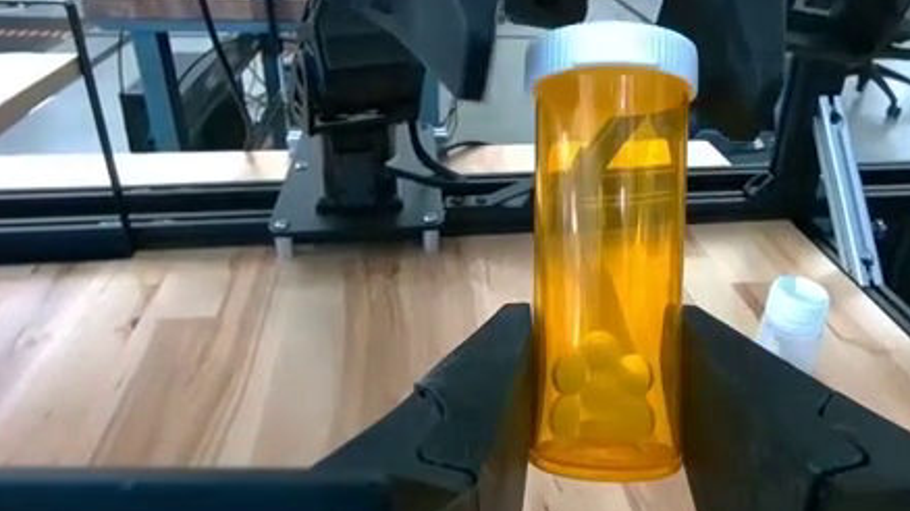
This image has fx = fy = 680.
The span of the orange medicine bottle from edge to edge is 2.1 cm.
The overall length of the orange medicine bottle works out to 6.3 cm.
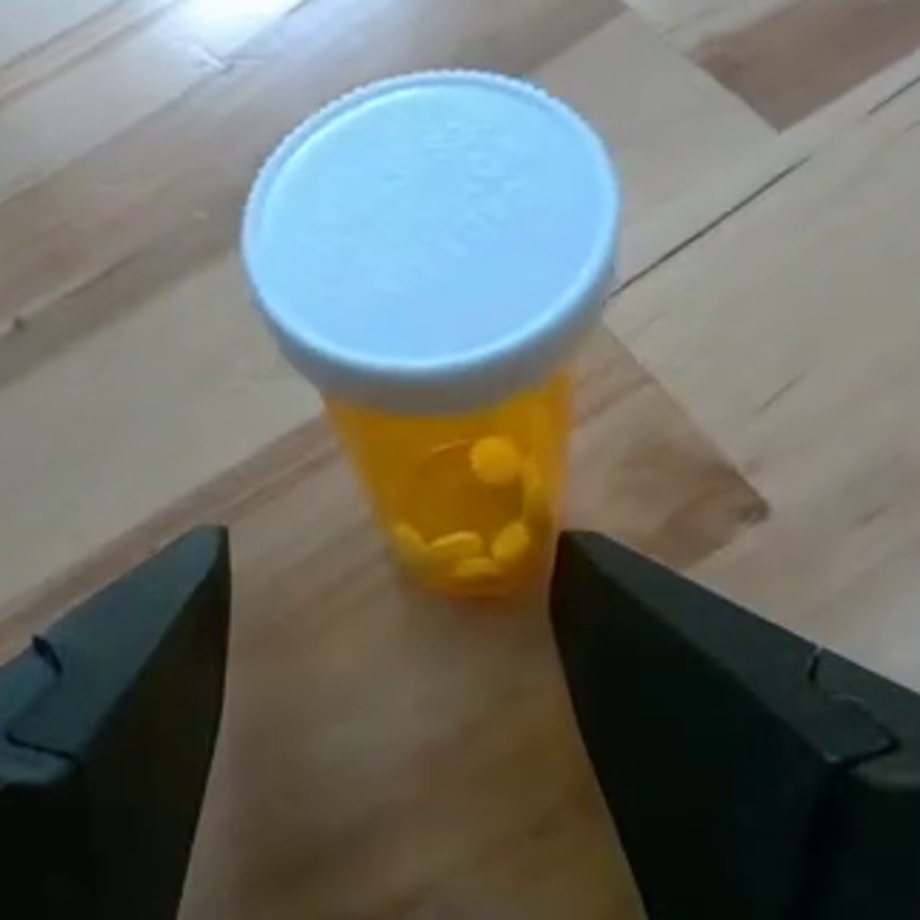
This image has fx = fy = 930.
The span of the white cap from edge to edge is 2.6 cm.
